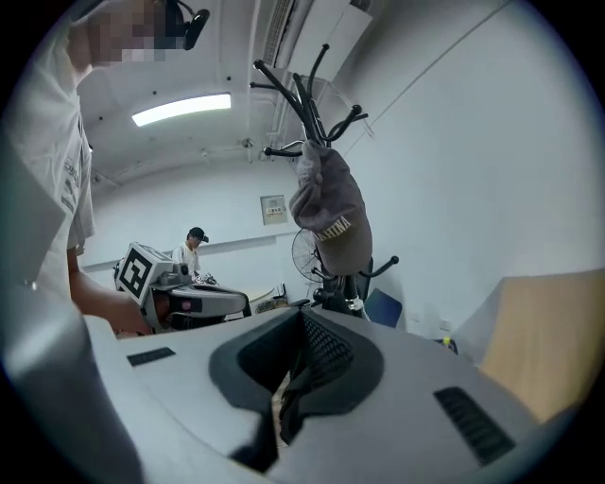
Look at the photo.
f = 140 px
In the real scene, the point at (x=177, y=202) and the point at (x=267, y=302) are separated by 2399mm, point to point.
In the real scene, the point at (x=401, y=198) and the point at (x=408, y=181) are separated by 158mm, point to point.
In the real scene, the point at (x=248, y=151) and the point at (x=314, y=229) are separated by 2772mm, point to point.
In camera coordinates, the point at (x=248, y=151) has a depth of 2266mm.
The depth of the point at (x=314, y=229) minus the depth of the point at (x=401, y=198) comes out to -788mm.
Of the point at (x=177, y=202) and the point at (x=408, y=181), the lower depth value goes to the point at (x=408, y=181).
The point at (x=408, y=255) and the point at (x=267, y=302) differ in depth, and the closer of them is the point at (x=408, y=255).
